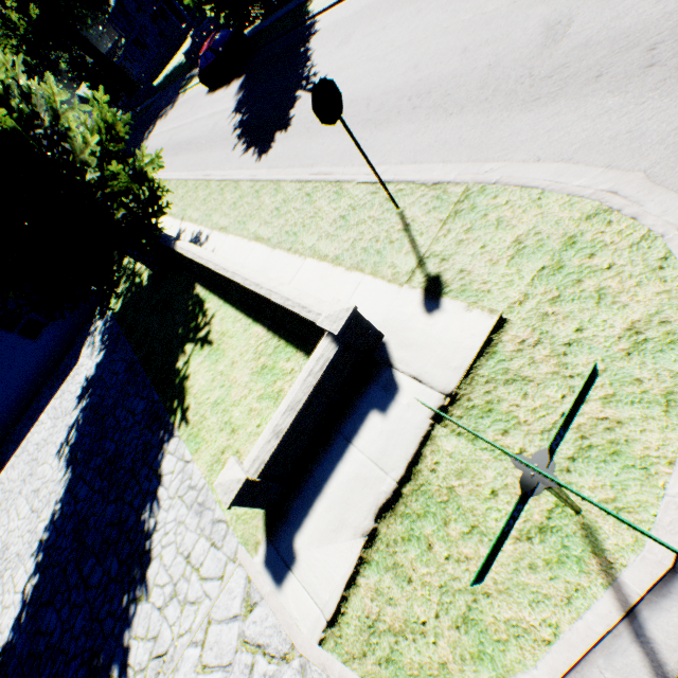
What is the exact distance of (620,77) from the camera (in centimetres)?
464

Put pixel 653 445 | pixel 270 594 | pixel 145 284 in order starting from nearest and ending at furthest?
pixel 653 445 < pixel 270 594 < pixel 145 284

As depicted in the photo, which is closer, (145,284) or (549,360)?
(549,360)

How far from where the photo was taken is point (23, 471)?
11.5 meters

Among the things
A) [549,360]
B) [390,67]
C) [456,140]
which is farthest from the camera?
[390,67]

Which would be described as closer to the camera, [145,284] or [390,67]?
[390,67]

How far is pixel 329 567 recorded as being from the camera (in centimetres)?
396

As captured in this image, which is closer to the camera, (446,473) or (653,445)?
(653,445)

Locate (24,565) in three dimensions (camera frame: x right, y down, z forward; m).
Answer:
(-7.95, 5.72, 8.58)

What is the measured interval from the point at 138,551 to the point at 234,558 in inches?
104

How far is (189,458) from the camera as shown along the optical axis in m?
6.56

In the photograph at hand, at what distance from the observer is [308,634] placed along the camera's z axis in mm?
3771

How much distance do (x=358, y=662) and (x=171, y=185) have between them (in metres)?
18.8

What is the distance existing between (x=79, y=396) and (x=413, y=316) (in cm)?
1211

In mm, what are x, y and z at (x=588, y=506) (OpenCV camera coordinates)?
(2130, 1434, 2895)

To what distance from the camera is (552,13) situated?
6.01 meters

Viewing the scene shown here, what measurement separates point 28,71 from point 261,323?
65.6 meters

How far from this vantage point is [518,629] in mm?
2818

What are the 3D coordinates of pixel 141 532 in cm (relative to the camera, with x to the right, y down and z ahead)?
(-375, 367, 643)

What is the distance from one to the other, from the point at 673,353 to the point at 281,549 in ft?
15.7

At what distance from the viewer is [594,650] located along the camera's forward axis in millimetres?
2588

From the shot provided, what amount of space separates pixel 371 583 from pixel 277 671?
1.57 m

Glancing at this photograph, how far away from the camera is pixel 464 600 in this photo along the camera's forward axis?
122 inches
